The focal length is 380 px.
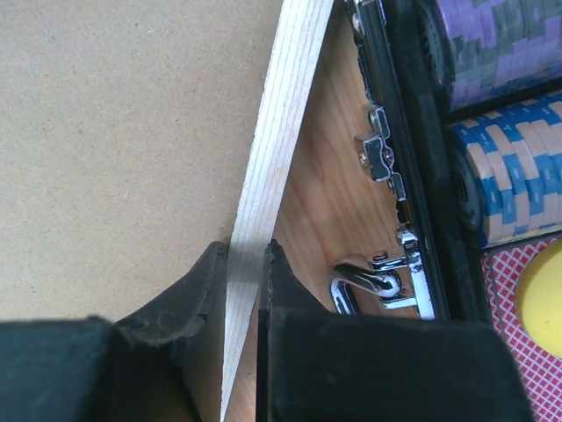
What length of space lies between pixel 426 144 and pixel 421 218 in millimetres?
23

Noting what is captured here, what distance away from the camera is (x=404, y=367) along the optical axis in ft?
0.10

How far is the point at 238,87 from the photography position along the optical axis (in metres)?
0.14

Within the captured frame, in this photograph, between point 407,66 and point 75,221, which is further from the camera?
point 75,221

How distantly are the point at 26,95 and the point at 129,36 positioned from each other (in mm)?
49

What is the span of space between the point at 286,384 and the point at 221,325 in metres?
0.10

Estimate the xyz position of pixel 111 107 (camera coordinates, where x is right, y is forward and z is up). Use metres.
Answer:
(-0.066, 0.142, 0.040)

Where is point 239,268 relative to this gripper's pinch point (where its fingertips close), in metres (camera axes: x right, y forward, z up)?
(0.000, -0.003, -0.005)

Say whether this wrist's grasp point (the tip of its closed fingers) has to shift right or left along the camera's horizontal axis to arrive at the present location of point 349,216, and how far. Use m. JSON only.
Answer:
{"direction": "right", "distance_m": 0.043}

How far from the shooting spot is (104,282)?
17.0cm

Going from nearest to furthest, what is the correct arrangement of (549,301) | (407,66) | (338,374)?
(338,374) < (407,66) < (549,301)

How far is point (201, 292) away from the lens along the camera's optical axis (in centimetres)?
9.4

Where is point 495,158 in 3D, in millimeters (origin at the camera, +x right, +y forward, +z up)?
(56, 101, 14)

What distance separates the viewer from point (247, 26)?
13.0 cm

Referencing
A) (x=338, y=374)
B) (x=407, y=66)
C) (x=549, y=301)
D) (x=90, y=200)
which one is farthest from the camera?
(x=90, y=200)

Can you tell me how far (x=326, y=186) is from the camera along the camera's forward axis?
0.494ft

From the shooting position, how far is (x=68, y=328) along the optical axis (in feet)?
0.11

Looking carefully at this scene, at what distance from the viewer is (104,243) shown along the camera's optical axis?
0.16 metres

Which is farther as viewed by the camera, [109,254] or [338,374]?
[109,254]

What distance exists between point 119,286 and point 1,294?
0.205ft

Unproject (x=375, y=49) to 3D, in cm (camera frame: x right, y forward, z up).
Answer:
(2.5, 10.0, 4.2)

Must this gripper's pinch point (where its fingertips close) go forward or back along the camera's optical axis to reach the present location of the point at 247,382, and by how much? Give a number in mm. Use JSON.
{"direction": "forward", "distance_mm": 33}

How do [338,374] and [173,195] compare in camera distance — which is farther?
[173,195]

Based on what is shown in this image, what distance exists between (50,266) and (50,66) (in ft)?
0.29

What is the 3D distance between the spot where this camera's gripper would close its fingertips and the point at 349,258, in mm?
43

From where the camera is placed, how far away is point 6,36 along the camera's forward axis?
132 millimetres
